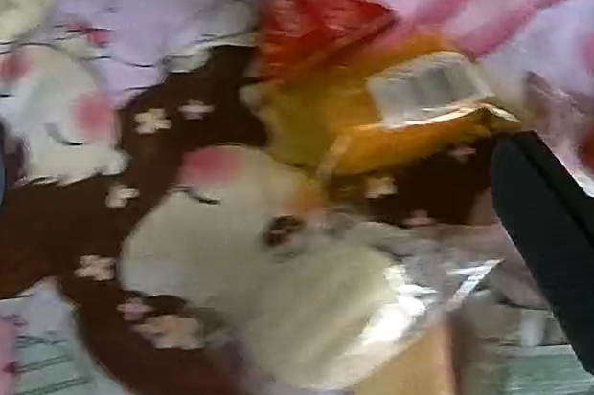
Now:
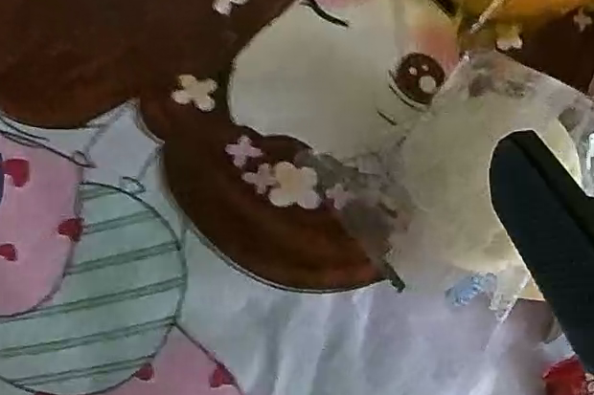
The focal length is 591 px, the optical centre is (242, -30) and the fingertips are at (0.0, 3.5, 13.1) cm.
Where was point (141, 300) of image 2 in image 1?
out of view
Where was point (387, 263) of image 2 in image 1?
[262, 389]
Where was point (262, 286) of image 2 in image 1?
out of view
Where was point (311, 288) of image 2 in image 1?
out of view
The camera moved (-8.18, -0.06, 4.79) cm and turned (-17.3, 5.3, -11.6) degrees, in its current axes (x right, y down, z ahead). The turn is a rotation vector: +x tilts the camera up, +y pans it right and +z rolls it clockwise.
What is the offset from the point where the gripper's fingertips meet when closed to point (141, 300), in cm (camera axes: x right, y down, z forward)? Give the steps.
Same point in image 1: out of view, so can't triangulate
Depth by eye ≈ 15.0 cm
Right of the camera ≈ -2.9 cm
Down from the camera ≈ 9.6 cm
From the fingertips = (right, down, depth) − fingertips = (-2.9, 9.6, 15.0) − (0.0, 3.5, 13.1) = (-2.9, 6.1, 1.9) cm
Between the fingers? no
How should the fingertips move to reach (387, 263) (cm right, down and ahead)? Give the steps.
Same point in image 1: (262, 389)
Lens distortion: too large to triangulate
Depth by eye ≈ 16.0 cm
Right of the camera ≈ 4.4 cm
Down from the camera ≈ 8.9 cm
From the fingertips = (right, down, depth) − fingertips = (4.4, 8.9, 16.0) − (0.0, 3.5, 13.1) = (4.4, 5.4, 2.9) cm
Between the fingers? no
